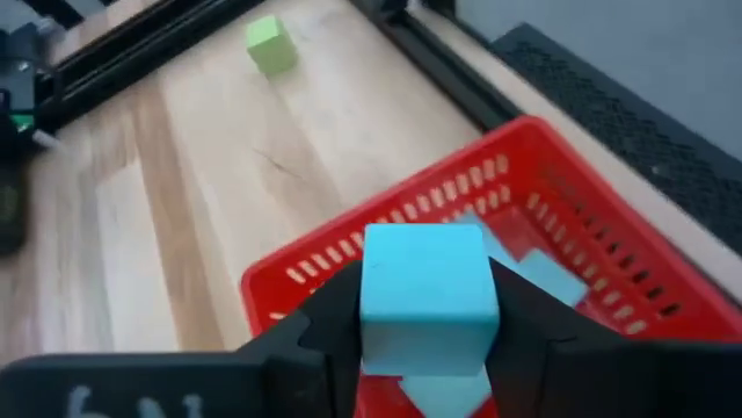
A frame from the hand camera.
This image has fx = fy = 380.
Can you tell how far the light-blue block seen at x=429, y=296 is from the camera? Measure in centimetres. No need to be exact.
8 centimetres.
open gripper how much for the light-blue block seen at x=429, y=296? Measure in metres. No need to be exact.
0.03 metres.
